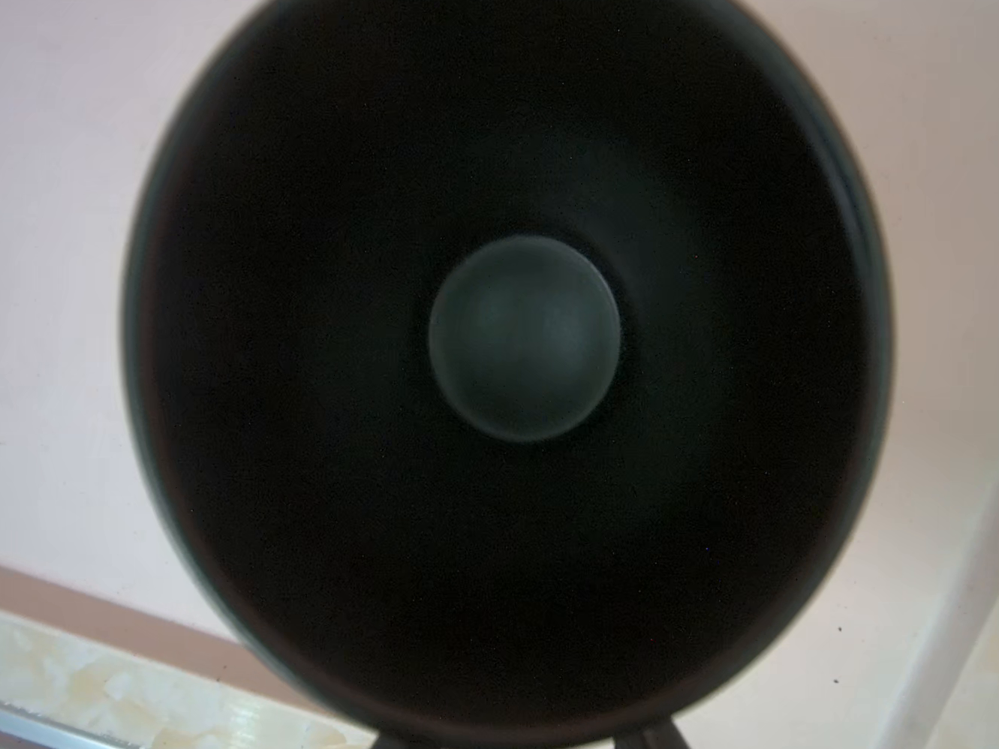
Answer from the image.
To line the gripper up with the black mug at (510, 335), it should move 0.2 cm to the left and 4.1 cm up.
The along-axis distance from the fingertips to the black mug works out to 7.2 cm.
